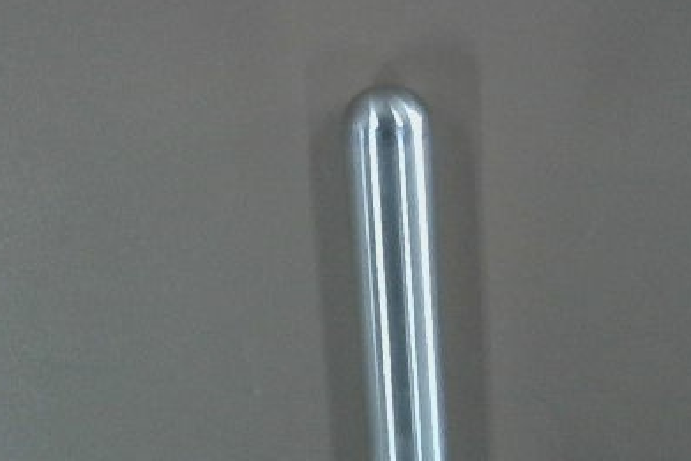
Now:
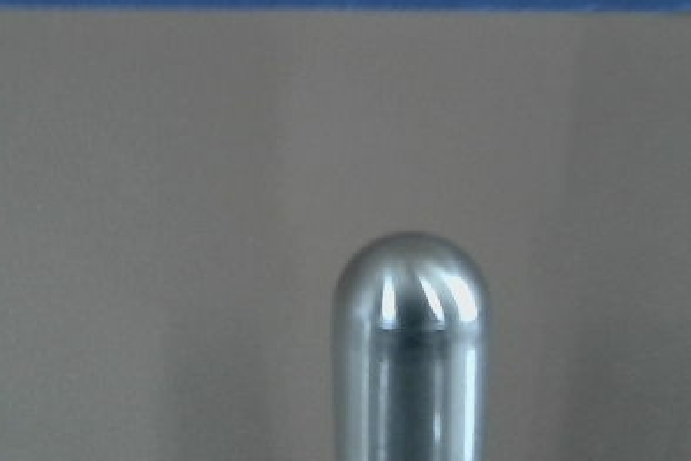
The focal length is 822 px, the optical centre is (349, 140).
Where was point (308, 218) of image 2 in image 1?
[454, 77]
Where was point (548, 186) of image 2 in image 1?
[666, 52]
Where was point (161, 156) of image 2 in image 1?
[329, 21]
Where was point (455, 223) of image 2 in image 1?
[581, 84]
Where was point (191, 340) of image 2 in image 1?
[347, 183]
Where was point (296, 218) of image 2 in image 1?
[443, 77]
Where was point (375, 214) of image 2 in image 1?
[512, 75]
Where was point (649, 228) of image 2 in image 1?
out of view
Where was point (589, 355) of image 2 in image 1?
[690, 202]
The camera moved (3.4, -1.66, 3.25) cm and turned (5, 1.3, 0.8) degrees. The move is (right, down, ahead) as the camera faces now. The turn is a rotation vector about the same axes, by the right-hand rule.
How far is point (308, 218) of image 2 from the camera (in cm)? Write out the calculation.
In image 1: (454, 77)
Lens distortion: small
With the camera's turn undone = (454, 77) rotated by (-5, -1.3, -0.8) degrees = (434, 148)
Disparity in x = 434 - 308 = 126 px
Pixels from centre = 434 - 349 = 85 px
Depth = (focal length * move right - pixels from centre * move ahead) / disparity = (822 * 3.4 - 85 * 3.25) / 126 = (2794.8 - 276.25) / 126 = 2518.55 / 126 = 20.0 cm
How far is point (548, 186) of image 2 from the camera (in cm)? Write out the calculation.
In image 1: (666, 52)
Lens distortion: small
With the camera's turn undone = (666, 52) rotated by (-5, -1.3, -0.8) degrees = (642, 120)
Disparity in x = 642 - 548 = 94 px
Pixels from centre = 642 - 349 = 293 px
Depth = (focal length * move right - pixels from centre * move ahead) / disparity = (822 * 3.4 - 293 * 3.25) / 94 = (2794.8 - 952.25) / 94 = 1842.55 / 94 = 19.6 cm
